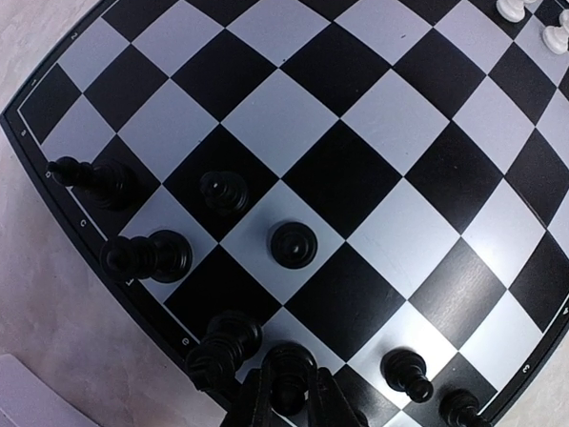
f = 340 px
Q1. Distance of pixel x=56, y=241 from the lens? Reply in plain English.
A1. Pixel x=56, y=241 is at a depth of 13.9 cm.

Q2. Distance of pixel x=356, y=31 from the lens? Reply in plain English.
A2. Pixel x=356, y=31 is at a depth of 12.4 cm.

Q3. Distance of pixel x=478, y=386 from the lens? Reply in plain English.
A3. Pixel x=478, y=386 is at a depth of 10.9 cm.

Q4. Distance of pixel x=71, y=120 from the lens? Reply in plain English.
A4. Pixel x=71, y=120 is at a depth of 12.7 cm.

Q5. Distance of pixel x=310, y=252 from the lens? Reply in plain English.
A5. Pixel x=310, y=252 is at a depth of 11.1 cm.

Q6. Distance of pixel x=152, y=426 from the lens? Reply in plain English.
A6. Pixel x=152, y=426 is at a depth of 12.9 cm.

